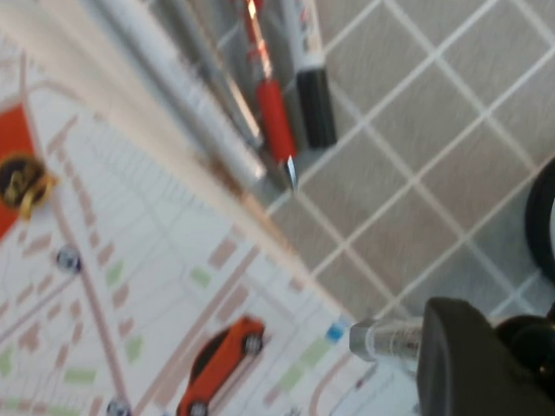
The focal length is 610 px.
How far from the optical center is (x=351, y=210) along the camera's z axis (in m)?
0.31

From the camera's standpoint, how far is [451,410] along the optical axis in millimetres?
78

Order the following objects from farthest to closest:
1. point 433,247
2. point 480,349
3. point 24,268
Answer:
point 433,247, point 24,268, point 480,349

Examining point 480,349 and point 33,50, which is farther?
point 33,50

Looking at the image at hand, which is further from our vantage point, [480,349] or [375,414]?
[375,414]

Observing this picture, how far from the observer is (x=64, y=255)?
279 mm

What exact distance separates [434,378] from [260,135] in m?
0.21

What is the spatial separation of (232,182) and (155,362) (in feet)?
0.31

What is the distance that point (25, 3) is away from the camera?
29.1 centimetres

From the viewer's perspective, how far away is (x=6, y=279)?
27.8cm

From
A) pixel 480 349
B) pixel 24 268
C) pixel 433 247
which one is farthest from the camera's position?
pixel 433 247

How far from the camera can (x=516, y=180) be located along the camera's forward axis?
1.029 feet

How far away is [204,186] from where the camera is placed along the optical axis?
283 mm

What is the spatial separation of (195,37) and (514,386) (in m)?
0.26

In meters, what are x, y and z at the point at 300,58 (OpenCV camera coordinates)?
(0.011, -0.072, 0.298)

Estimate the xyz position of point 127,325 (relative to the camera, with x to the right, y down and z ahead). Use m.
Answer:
(-0.069, 0.054, 0.280)

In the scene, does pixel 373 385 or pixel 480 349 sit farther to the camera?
pixel 373 385

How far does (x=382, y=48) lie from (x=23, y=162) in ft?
0.59

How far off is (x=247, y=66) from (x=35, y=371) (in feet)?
0.58

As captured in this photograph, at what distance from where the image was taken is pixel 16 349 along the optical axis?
279mm

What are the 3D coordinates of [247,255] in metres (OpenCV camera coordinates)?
(-0.014, 0.022, 0.278)

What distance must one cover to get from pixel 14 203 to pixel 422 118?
20.0 centimetres

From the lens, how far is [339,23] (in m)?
0.31
